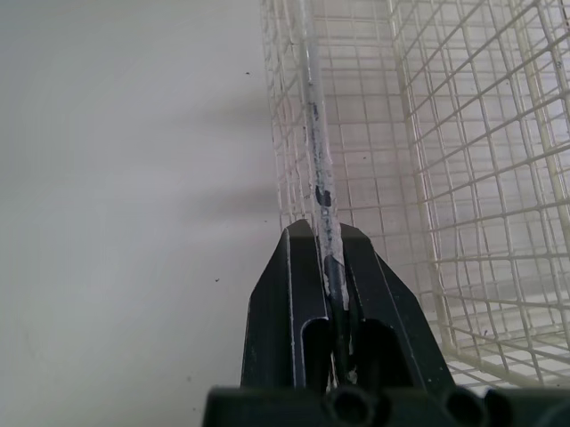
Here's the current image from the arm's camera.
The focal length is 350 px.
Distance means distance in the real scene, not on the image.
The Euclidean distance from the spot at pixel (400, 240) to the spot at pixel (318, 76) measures 4.8 inches.
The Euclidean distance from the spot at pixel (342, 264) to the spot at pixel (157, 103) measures 5.4 inches.
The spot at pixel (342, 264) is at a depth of 2.7 inches.
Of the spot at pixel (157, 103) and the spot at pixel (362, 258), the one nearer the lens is the spot at pixel (362, 258).
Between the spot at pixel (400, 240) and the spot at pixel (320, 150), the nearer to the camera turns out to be the spot at pixel (320, 150).
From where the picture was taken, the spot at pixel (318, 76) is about 2.9 inches away.
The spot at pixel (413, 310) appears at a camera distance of 2.5 inches.
